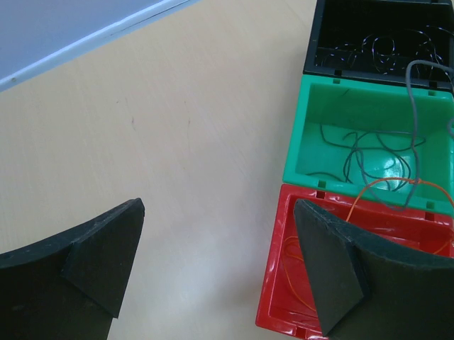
**Please estimate how far the black bin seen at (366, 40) lies ahead of the gripper tips along its pointing axis.**
Something like 10.7 inches.

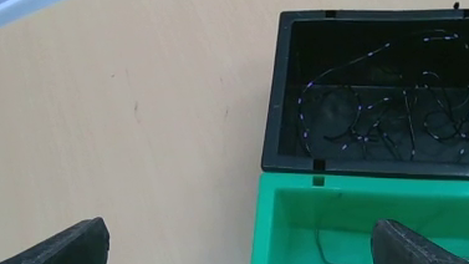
**Please estimate how far the black bin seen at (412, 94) lies ahead of the gripper tips along its pointing axis.**
Something like 8.1 inches.

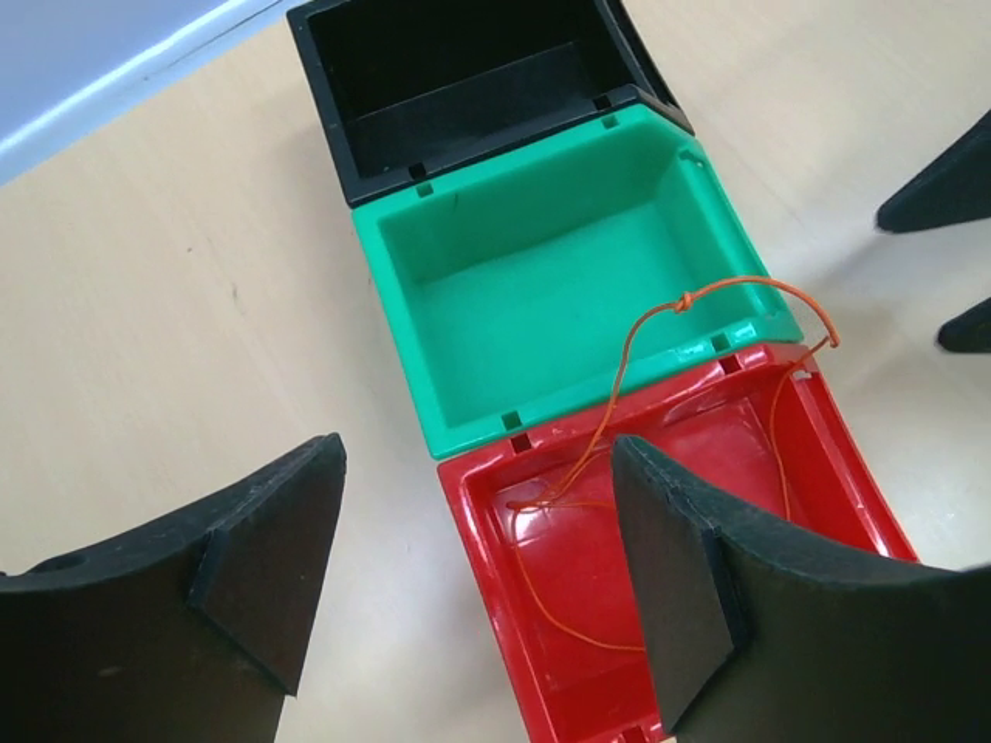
**Please estimate how far the black bin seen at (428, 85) lies ahead of the gripper tips along its pointing axis.**
Something like 11.0 inches.

